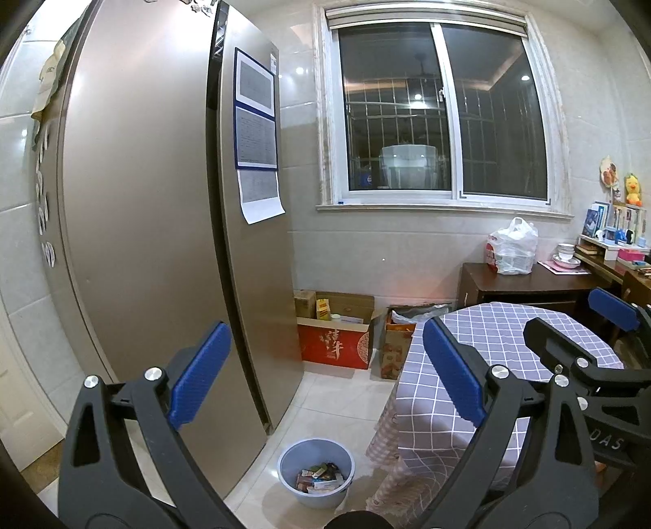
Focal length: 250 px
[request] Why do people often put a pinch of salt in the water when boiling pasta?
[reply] They do it to season the pasta as it cooks.
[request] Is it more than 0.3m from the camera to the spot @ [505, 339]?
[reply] Yes.
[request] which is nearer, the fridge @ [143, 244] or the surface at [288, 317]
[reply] The fridge @ [143, 244].
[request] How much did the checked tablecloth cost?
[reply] I can't tell its price from a photo.
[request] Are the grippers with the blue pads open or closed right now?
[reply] Both grippers are open.
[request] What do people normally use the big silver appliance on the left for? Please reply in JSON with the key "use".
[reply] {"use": "keeping food and drinks cold"}
